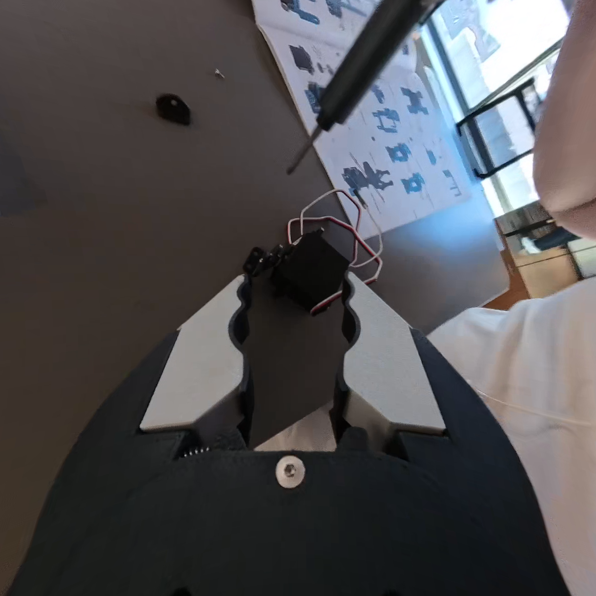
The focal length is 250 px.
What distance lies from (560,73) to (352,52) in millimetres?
197

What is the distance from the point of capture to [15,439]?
0.09 metres

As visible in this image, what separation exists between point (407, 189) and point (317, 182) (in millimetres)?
136

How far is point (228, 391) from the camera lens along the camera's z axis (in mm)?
70

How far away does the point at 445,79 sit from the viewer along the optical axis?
270.2cm

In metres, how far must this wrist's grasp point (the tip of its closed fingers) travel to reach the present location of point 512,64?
3.77

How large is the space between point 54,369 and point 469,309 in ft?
1.08

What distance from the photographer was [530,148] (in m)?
1.62

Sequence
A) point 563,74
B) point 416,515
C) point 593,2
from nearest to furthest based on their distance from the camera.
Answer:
point 416,515
point 593,2
point 563,74

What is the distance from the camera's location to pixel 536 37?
2.23 metres

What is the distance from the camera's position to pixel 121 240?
12.6 cm

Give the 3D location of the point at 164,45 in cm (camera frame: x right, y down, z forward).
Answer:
(-8.8, -16.6, 16.5)

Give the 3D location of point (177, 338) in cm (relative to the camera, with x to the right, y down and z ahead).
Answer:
(-4.3, 1.4, 8.9)

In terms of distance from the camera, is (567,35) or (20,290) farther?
(567,35)

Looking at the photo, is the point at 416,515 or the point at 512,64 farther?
the point at 512,64

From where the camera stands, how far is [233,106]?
0.18m

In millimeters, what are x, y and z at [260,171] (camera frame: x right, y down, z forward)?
(-27, -92, 182)

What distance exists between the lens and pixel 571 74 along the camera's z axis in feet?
0.56

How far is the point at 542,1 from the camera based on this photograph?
2163 millimetres

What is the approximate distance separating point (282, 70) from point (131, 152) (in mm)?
162

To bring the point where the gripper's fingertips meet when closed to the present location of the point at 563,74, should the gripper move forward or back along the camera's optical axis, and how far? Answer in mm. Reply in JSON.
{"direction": "forward", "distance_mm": 23}

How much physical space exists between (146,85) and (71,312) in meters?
0.14

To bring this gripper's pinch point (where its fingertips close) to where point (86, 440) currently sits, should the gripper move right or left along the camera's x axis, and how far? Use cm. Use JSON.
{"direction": "left", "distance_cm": 5.0}

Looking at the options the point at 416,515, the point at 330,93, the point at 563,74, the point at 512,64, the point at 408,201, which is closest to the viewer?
the point at 416,515

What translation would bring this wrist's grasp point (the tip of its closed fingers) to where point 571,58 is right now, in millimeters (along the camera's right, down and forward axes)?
(185, -147, 16)

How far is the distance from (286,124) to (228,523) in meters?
0.25
